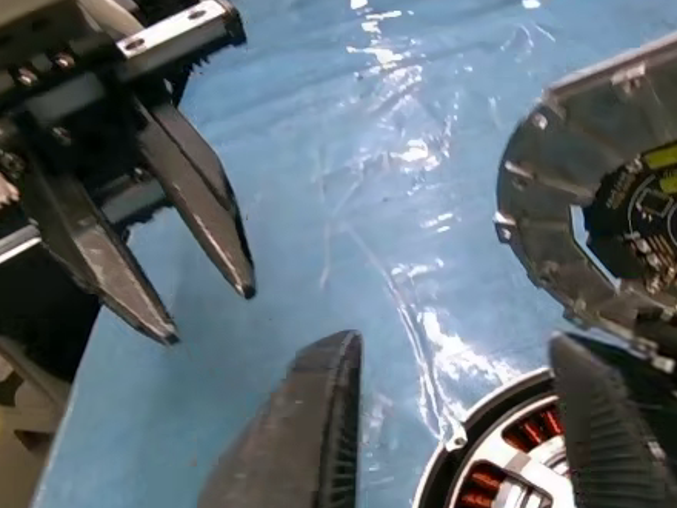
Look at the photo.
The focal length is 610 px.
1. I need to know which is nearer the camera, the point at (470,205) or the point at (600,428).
the point at (600,428)
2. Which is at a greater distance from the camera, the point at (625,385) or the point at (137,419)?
the point at (137,419)
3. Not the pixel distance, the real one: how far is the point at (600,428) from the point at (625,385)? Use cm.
0.7 centimeters
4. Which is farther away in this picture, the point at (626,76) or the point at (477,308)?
the point at (477,308)
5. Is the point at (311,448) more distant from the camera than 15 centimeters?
no
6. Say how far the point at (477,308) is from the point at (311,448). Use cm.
17.9 centimeters
